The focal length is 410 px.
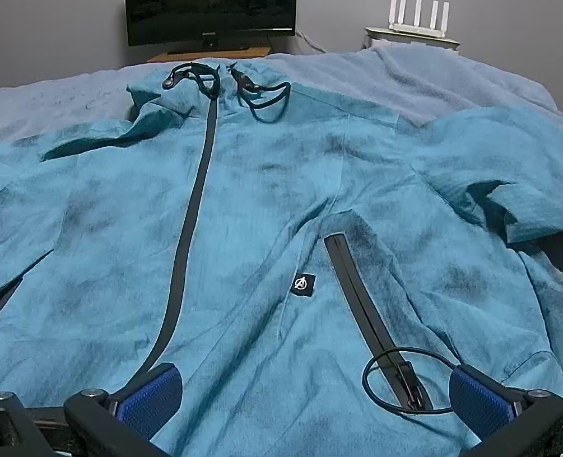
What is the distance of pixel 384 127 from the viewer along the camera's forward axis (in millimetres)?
626

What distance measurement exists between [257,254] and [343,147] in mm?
244

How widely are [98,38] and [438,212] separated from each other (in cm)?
209.3

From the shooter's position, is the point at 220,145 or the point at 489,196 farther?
the point at 220,145

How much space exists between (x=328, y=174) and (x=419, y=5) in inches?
67.09

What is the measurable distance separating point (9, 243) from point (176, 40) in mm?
1654

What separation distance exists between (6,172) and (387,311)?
0.538 meters

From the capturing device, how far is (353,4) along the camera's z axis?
1812mm

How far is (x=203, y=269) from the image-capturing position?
38.9 centimetres

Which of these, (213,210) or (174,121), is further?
(174,121)

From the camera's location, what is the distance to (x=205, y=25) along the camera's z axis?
1764 mm

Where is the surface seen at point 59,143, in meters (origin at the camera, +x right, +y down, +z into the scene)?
(-0.338, -0.135, 0.585)

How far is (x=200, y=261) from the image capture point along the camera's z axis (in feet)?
1.311

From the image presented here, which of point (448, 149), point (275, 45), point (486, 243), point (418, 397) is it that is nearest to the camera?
point (418, 397)

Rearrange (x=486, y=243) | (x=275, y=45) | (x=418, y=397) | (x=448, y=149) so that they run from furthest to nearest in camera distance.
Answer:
(x=275, y=45)
(x=448, y=149)
(x=486, y=243)
(x=418, y=397)

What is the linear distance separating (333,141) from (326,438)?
44.1 centimetres

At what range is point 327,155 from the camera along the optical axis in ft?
1.872

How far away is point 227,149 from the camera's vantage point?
0.602 m

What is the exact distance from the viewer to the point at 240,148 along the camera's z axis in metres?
0.601

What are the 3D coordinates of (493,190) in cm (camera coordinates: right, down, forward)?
(23.5, -4.7, 43.8)

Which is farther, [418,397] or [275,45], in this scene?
[275,45]

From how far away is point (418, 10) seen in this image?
1.790 meters

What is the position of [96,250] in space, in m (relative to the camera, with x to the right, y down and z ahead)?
(-0.187, 0.019, 0.406)
